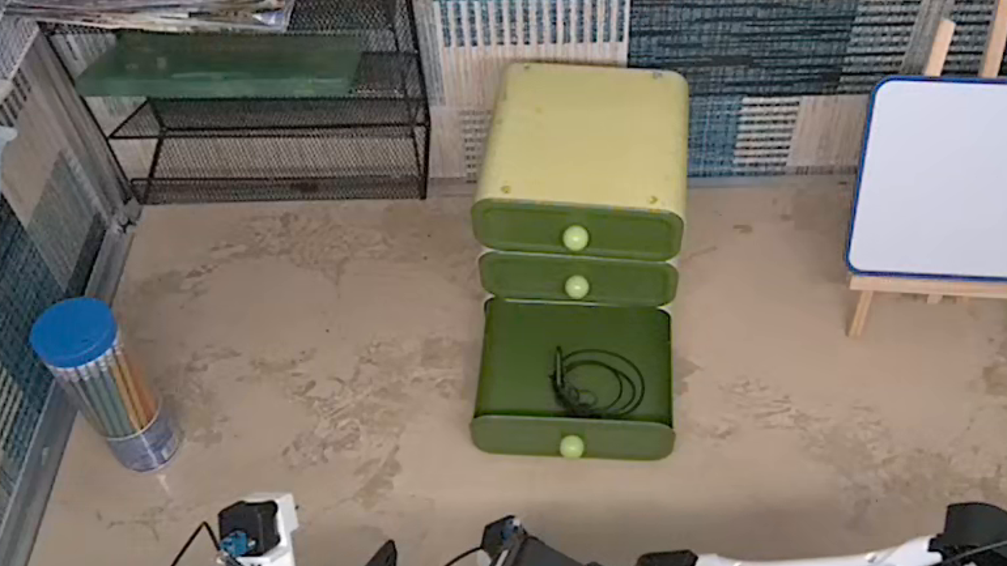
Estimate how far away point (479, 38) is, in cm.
111.4
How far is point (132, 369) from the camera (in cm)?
89.4
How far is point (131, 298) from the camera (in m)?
1.137
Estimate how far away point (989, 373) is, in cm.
105.6
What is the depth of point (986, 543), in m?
0.496
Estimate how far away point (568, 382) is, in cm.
103.3
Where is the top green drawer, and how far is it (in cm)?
(530, 229), 92.3 cm
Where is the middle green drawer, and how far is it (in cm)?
(532, 275), 98.3 cm
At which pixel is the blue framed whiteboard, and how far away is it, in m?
(973, 178), 0.986 m
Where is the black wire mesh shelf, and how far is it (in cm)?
(293, 89), 95.5 cm
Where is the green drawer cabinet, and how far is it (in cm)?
(577, 212), 92.5 cm
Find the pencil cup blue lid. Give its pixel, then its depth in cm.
(79, 340), 84.9 cm
